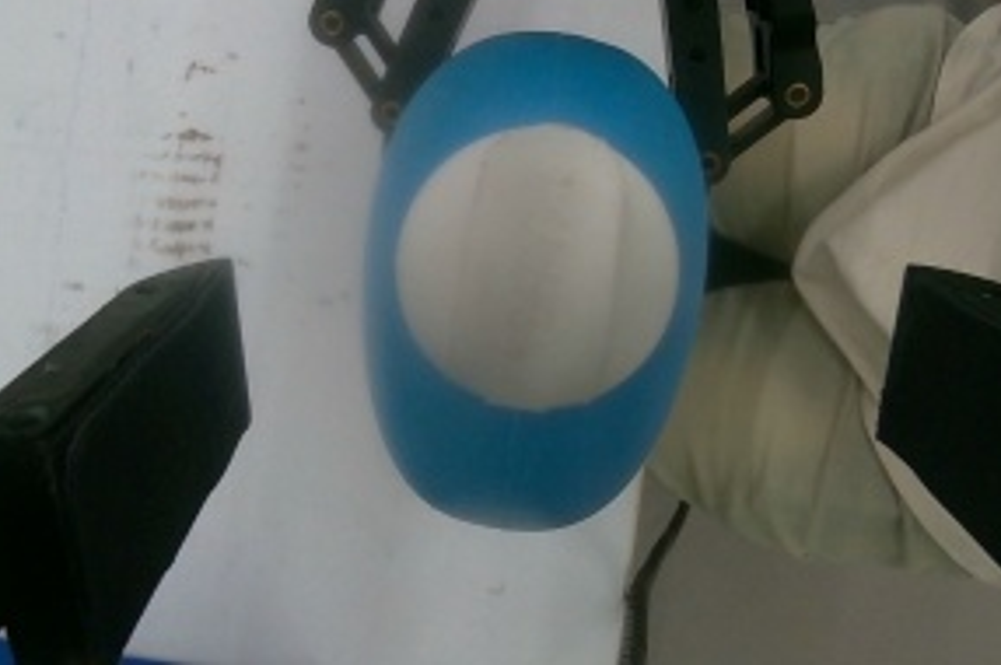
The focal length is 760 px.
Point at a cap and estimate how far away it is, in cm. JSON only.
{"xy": [537, 264], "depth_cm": 9.1}
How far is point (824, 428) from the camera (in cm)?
44.1
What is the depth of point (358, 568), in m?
0.367
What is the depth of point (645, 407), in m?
0.108
